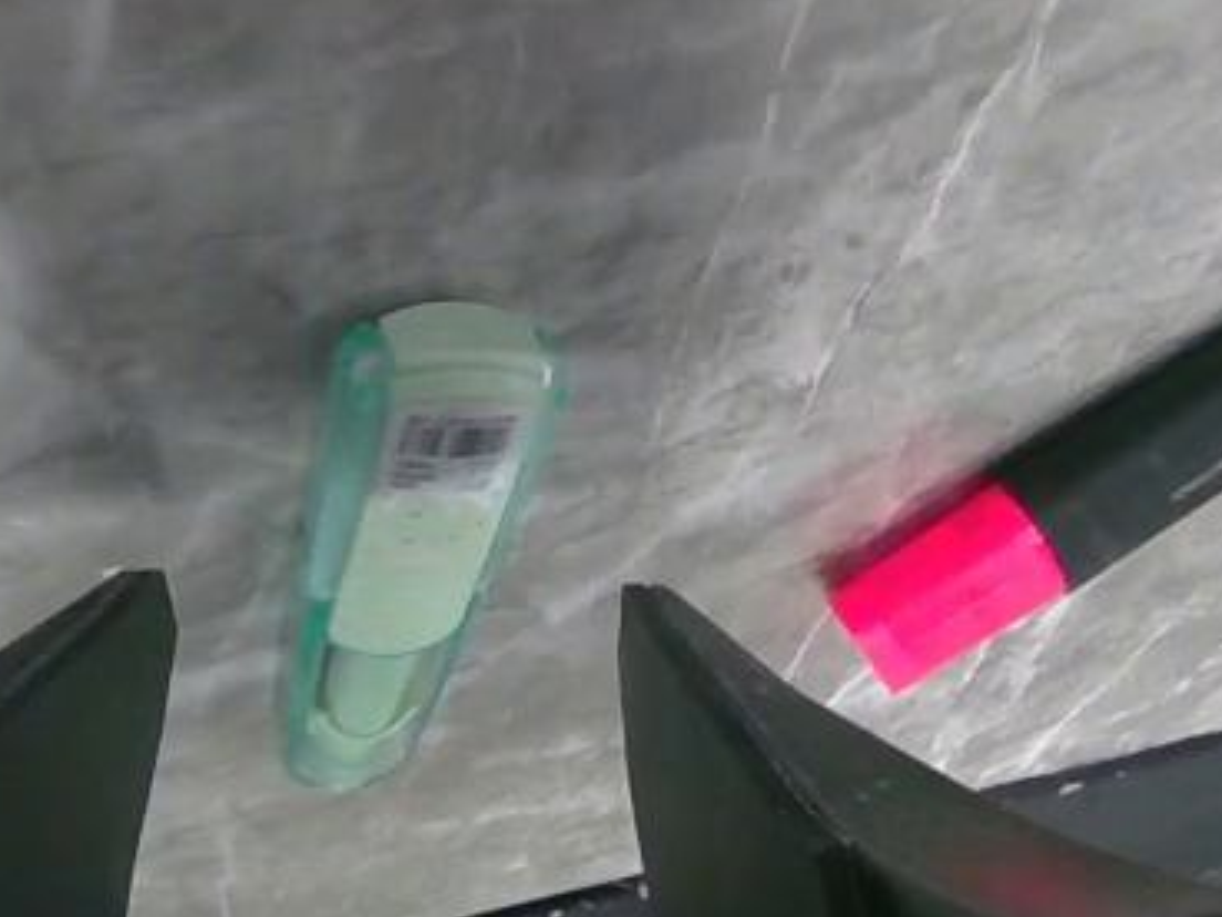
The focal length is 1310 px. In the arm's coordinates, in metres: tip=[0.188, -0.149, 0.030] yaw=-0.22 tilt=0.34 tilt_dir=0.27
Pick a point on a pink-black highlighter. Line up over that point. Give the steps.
Pink-black highlighter: pixel (1117, 473)
Spot straight below the gripper: (368, 537)
Error right in the image ≈ 0.114 m
Error up in the image ≈ -0.019 m (as if seen from straight overhead; perspective puts the point's pixel above the landing spot)
Image right, in the arm's axes = (cos(yaw), sin(yaw)) = (cos(-0.22), sin(-0.22)) = (0.976, -0.218)
Image up, in the arm's axes = (-sin(yaw), cos(yaw)) = (0.218, 0.976)
Move = error right · image right + error up · image up = 0.114 · (0.976, -0.218) + (-0.019) · (0.218, 0.976) = (0.107, -0.043) m
Target = tip + move = (0.188, -0.149) + (0.107, -0.043) = (0.295, -0.192) m
Distance to move = √(0.107² + (-0.043)²) = 0.115 m
Lined up before moving (within 0.02 m)? 0.115 ≥ 0.02, so no
